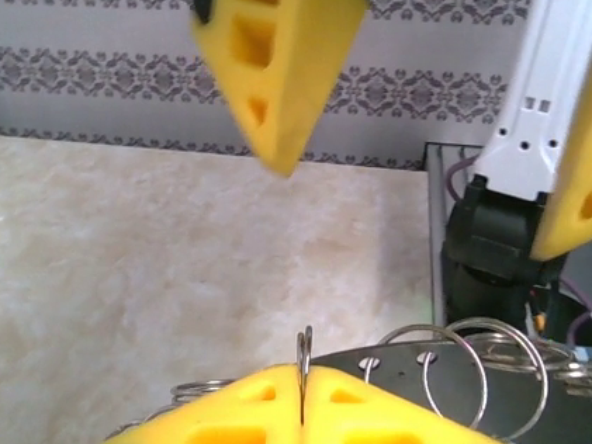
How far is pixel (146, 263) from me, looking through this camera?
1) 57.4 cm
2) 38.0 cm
1) 57.4 cm
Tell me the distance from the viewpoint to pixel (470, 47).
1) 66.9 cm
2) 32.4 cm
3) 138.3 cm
1) 66.9 cm
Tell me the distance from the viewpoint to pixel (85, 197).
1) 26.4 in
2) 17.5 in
1) 26.4 in
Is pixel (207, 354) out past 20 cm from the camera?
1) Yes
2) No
1) Yes
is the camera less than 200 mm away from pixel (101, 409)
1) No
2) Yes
1) No
